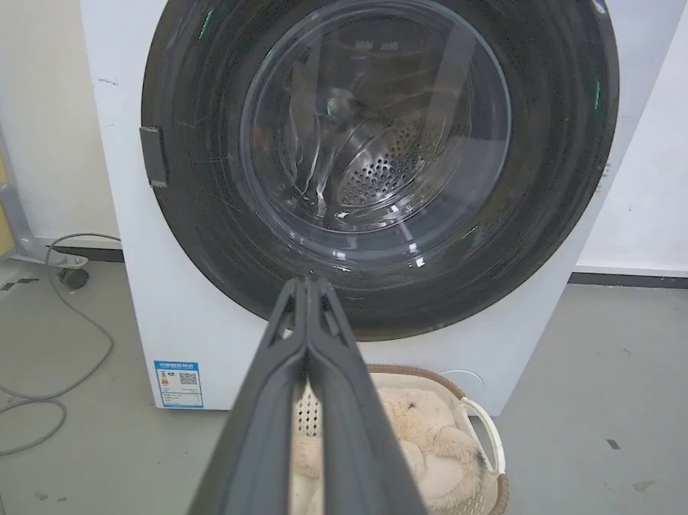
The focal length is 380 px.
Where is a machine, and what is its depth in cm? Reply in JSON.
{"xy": [368, 144], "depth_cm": 48.4}
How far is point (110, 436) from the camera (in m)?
0.636
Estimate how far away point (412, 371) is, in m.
0.597
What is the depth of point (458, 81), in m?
0.423
